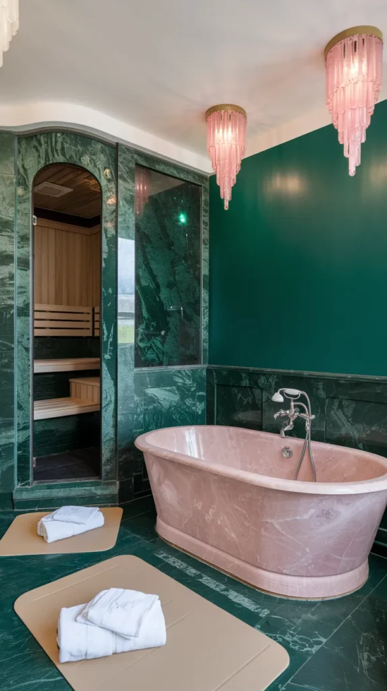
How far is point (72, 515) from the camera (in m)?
2.699
